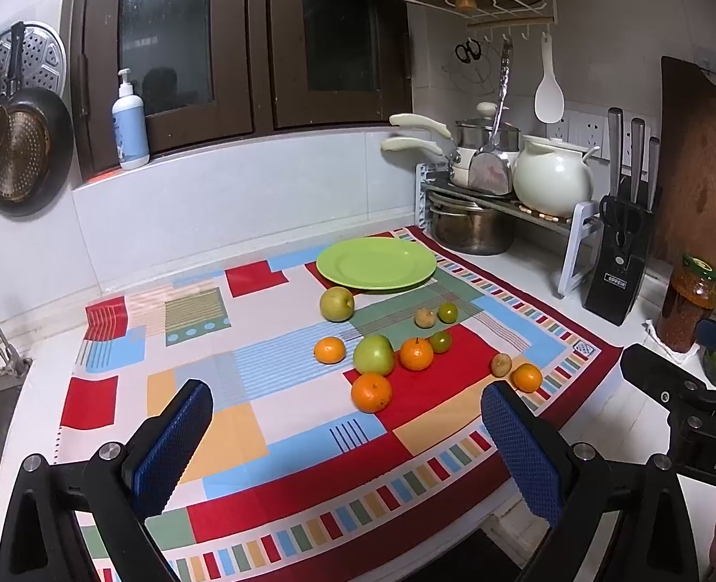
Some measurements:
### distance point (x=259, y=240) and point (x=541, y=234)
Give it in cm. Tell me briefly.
Straight line: 64.0cm.

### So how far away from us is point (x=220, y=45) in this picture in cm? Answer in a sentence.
I'd say 45.7cm.

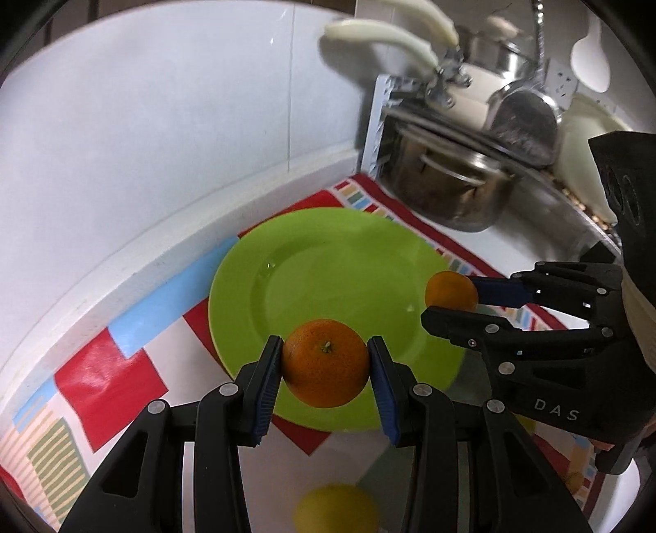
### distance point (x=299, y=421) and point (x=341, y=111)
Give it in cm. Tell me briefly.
Straight line: 33.5cm.

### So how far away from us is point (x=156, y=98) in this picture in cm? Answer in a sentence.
I'd say 11.3cm.

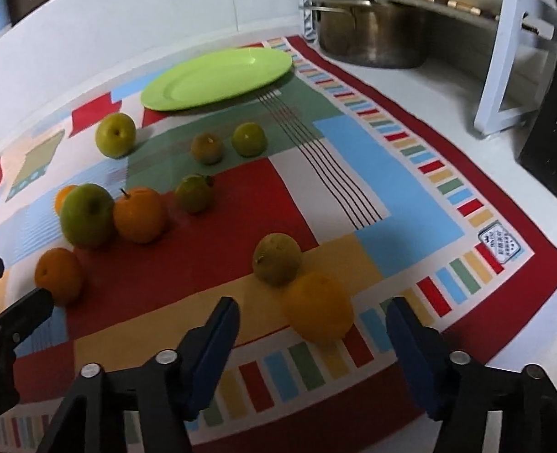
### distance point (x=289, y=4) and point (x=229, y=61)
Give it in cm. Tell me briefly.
Straight line: 18.1cm.

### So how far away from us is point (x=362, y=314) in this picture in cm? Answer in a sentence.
I'd say 13.9cm.

